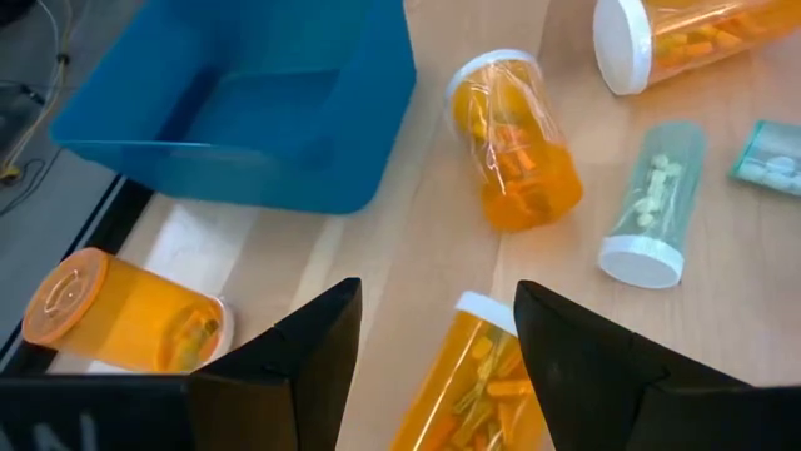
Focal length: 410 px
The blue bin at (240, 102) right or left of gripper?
left
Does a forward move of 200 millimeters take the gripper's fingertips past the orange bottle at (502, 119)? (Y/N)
Y
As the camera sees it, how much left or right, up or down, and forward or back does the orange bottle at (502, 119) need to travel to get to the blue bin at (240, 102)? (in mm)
159 to the left, then 48 up, then 128 forward
